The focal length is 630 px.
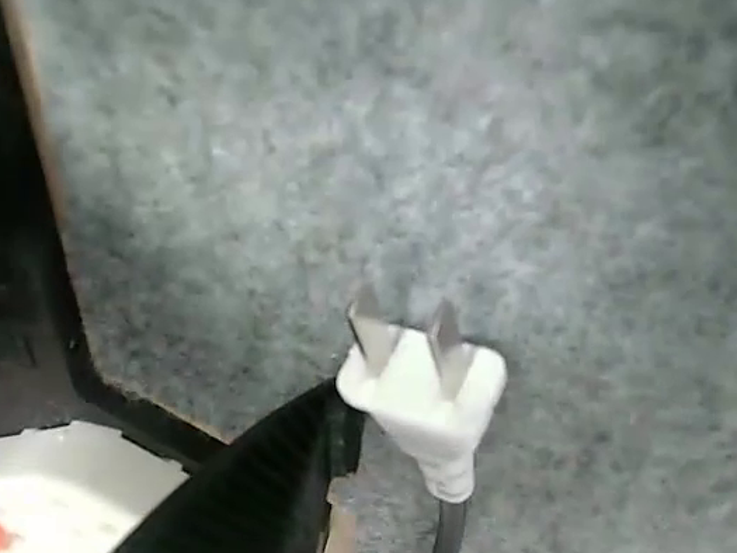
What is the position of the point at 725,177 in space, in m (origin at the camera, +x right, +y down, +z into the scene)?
(0.044, -0.012, 0.077)

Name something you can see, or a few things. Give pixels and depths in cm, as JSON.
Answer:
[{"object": "white two-prong plug", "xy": [424, 388], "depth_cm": 9.7}]

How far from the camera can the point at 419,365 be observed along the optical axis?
0.098 meters

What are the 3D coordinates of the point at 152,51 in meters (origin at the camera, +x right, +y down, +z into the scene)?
(-0.028, -0.029, 0.085)

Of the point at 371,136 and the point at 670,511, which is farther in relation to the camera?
the point at 670,511

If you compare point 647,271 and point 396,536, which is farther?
point 396,536

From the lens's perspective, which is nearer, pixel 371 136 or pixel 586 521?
pixel 371 136

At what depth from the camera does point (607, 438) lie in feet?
0.356

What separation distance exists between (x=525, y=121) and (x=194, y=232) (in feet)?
0.176

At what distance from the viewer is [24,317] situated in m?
0.121

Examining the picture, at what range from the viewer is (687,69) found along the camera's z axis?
2.78 inches

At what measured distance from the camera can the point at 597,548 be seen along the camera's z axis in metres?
0.129

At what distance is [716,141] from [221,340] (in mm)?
84

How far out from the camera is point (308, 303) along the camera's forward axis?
0.106 m

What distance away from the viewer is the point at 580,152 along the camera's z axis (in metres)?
0.079

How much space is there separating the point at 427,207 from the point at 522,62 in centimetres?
2.4

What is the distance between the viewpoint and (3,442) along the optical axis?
0.138 metres
